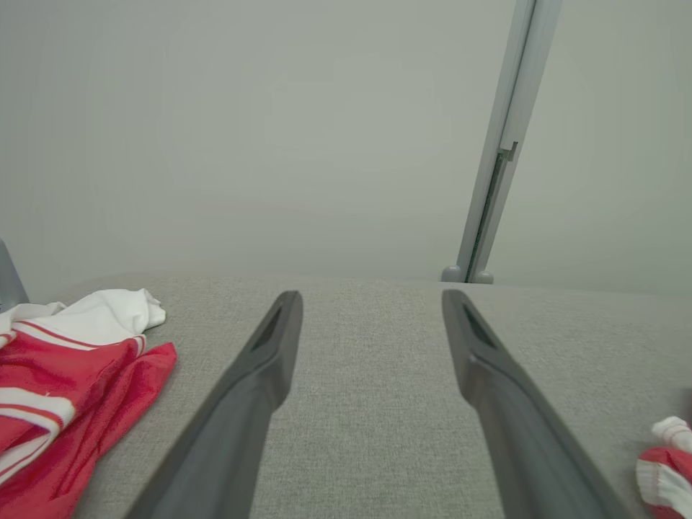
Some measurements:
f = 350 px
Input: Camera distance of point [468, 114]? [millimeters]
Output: 616 millimeters
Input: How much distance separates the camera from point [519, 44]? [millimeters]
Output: 563 millimeters
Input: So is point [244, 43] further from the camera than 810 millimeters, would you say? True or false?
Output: false
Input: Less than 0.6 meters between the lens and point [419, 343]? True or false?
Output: true
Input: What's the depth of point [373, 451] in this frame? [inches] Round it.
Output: 8 inches
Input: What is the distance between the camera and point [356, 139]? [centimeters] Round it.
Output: 65 centimeters
